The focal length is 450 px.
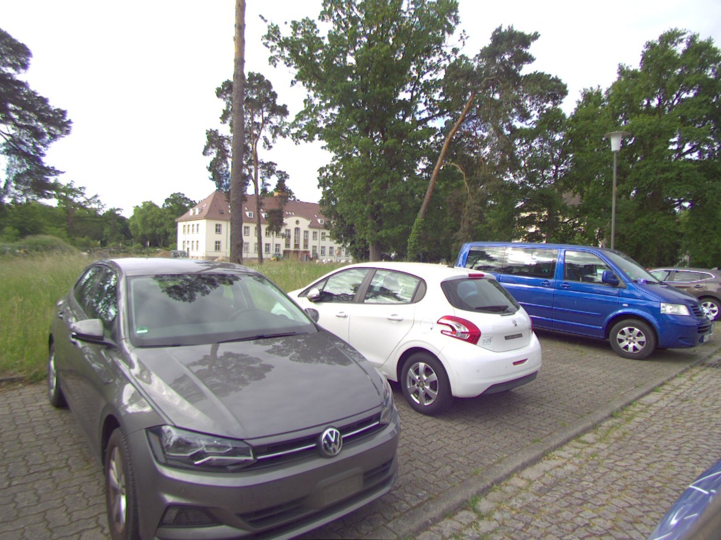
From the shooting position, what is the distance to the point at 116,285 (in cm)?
319

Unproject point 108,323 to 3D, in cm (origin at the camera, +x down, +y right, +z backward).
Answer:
(32, -159, -276)

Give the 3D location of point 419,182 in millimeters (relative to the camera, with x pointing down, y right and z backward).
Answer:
(-7320, 5150, -39212)

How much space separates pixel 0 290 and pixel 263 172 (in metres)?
45.4

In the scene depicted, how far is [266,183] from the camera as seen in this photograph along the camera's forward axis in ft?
172

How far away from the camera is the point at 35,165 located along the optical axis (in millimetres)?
37077

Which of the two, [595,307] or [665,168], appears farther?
[665,168]

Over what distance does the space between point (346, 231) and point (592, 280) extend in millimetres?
59792

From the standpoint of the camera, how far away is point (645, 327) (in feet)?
25.6

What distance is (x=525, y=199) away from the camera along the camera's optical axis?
50.3 m

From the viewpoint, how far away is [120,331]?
367 centimetres

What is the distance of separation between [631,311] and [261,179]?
48.0 meters

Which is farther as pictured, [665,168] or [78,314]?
[665,168]

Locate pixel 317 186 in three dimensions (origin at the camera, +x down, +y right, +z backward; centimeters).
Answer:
(-1215, -653, -6686)

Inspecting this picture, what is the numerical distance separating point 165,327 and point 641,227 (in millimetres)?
54222

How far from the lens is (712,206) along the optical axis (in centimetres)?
4744

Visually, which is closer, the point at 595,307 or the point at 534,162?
the point at 595,307

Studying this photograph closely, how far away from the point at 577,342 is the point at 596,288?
117 cm

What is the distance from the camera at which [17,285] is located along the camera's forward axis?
30.5 feet

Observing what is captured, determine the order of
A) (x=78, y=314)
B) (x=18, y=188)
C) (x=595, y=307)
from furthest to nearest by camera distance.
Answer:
(x=18, y=188) → (x=595, y=307) → (x=78, y=314)

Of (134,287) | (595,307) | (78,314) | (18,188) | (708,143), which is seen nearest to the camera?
(134,287)

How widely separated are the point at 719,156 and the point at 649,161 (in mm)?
11924

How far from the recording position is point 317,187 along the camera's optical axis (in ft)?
220
